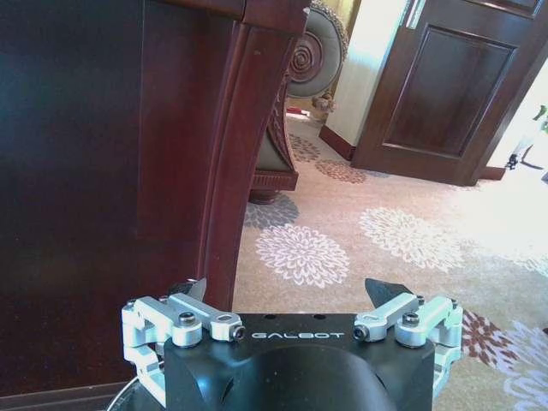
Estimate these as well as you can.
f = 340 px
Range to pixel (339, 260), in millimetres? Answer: Roughly 1141 mm
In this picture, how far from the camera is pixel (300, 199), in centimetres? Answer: Roughly 146.8 cm
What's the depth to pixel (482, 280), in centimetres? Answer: Roughly 121.1 cm
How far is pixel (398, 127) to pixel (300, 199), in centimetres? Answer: Roughly 82.8 cm
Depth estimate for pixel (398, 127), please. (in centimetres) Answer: Roughly 187.7 cm
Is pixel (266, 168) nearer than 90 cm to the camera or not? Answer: Nope
